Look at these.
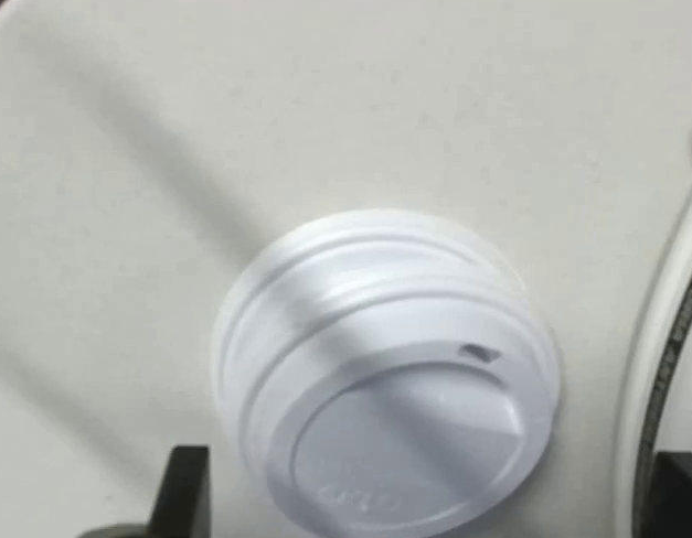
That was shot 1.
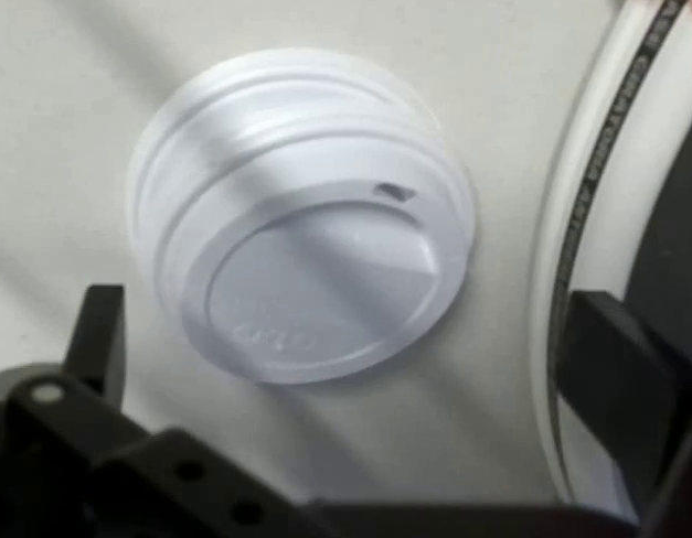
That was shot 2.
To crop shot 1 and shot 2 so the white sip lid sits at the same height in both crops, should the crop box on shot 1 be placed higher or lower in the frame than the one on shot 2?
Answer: lower
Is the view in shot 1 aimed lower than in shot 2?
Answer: no
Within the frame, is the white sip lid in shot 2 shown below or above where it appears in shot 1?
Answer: above
